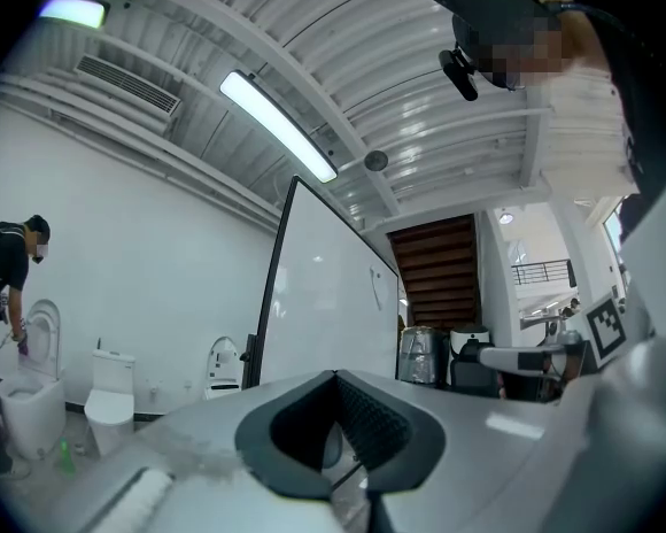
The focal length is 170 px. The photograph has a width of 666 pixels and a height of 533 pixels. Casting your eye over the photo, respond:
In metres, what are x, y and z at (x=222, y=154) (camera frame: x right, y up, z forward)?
(-1.263, 1.321, 1.623)

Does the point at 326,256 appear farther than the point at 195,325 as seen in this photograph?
No

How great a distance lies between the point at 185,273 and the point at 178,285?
0.458 feet

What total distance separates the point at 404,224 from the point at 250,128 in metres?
2.023

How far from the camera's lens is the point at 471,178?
1511mm

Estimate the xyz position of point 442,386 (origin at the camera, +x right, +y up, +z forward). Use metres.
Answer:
(1.475, -1.567, 1.765)

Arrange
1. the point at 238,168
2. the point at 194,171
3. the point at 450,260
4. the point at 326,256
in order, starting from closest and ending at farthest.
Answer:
the point at 326,256 < the point at 194,171 < the point at 238,168 < the point at 450,260

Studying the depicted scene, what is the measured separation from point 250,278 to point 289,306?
178.0cm

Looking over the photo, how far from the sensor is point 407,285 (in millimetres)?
2998

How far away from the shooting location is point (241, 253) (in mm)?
2001

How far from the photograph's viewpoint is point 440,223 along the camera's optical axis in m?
2.129

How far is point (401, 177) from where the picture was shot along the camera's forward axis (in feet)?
5.738

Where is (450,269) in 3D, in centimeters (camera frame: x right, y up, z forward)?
(189.5, -2.1, 249.3)

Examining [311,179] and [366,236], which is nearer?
[311,179]

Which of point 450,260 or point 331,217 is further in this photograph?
point 450,260

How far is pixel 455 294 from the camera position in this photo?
8.781 feet

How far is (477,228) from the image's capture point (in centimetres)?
185.1

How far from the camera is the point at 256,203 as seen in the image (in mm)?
1786

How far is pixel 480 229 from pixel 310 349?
241.0cm

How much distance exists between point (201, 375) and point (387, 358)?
6.261 feet

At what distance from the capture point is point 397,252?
2.662 metres

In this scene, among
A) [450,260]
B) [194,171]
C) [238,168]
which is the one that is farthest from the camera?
[450,260]

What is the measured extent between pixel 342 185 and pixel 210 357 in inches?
98.69
